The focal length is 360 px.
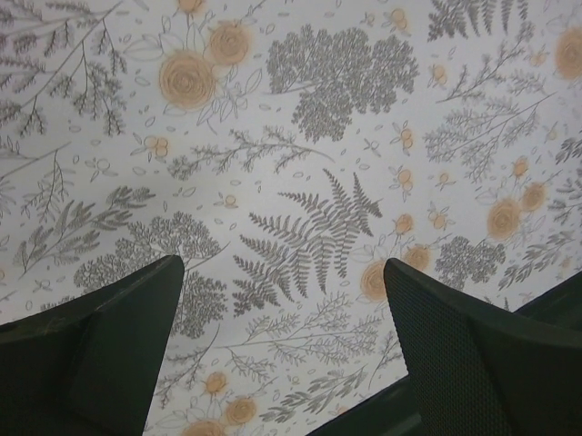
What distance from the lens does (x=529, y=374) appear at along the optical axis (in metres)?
0.06

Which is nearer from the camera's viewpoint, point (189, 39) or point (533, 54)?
point (189, 39)

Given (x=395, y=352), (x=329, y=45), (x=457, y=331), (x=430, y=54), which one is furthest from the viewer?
(x=395, y=352)

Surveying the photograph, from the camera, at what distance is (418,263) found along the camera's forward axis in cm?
34.1

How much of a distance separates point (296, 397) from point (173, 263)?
250 millimetres

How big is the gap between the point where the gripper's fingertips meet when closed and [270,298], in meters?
0.17

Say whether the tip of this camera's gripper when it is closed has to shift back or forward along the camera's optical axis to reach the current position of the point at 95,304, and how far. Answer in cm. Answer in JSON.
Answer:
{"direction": "back", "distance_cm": 5.8}

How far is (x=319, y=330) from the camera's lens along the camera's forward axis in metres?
0.33

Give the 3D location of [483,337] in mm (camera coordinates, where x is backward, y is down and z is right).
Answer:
(-74, 25, 42)

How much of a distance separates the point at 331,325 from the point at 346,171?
0.465ft

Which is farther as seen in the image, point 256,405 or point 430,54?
point 256,405

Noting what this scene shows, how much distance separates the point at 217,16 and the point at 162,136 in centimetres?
9.5

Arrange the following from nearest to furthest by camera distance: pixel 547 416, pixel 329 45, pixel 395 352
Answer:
1. pixel 547 416
2. pixel 329 45
3. pixel 395 352

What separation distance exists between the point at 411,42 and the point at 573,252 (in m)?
0.30

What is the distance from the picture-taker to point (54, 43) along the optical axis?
23.1cm

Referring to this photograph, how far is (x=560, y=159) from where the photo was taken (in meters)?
0.36

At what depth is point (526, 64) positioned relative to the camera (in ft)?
1.08

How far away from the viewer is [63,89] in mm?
237

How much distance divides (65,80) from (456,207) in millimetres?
339

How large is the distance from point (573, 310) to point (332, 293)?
0.31 metres

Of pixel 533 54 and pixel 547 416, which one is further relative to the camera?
pixel 533 54

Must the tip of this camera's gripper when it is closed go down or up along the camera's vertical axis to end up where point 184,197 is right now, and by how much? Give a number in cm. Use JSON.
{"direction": "up", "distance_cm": 3.6}

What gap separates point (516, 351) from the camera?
0.210 feet

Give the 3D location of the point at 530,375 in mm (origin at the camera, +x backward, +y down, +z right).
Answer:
(-60, 26, 42)

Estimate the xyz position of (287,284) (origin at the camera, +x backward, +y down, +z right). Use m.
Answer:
(-0.309, 0.055, 0.003)

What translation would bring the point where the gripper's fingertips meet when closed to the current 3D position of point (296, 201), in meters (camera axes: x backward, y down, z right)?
(-0.147, -0.035, 0.011)

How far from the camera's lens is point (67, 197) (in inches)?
9.85
